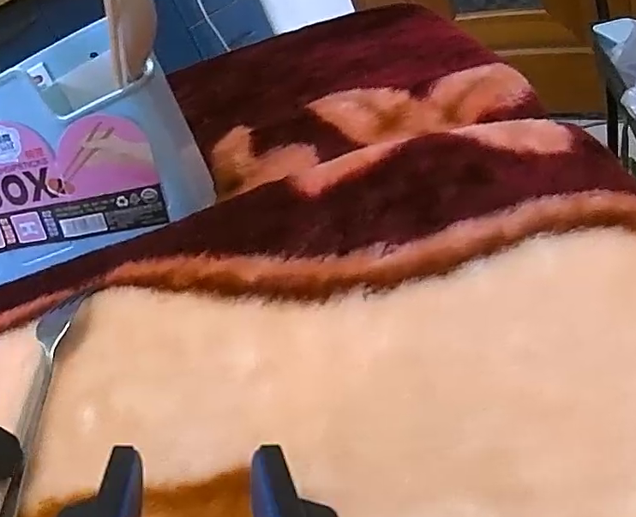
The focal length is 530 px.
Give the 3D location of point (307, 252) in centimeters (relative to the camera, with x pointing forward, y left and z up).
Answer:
(21.1, 0.4, 0.2)

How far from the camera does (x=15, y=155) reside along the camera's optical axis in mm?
238

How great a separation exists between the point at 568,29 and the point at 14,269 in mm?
1420

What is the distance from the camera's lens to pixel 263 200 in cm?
25.3

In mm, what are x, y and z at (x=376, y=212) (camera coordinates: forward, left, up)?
(220, -25, 19)

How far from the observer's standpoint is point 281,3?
1.523 m

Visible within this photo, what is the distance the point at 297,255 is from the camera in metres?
0.212

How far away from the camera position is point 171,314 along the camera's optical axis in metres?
0.205

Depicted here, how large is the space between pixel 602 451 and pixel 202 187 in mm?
241

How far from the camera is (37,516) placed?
140 millimetres

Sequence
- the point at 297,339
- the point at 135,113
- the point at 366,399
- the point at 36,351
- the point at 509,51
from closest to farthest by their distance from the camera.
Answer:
the point at 366,399 < the point at 297,339 < the point at 36,351 < the point at 135,113 < the point at 509,51

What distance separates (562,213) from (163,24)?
48.15 inches

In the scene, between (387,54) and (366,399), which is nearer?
(366,399)

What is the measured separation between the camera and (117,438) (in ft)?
0.527

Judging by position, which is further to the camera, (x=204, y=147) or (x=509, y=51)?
(x=509, y=51)

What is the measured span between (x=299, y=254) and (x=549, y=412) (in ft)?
0.385

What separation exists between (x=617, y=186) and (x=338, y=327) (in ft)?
0.429

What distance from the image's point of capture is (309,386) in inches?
6.23

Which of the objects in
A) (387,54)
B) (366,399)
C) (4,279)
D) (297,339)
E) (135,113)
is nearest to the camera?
(366,399)

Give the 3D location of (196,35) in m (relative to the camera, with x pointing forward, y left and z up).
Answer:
(1.275, 0.288, 0.595)

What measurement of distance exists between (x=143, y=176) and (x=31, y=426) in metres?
0.138

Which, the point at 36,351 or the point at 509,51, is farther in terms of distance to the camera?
the point at 509,51

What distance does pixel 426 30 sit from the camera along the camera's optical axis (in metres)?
0.402
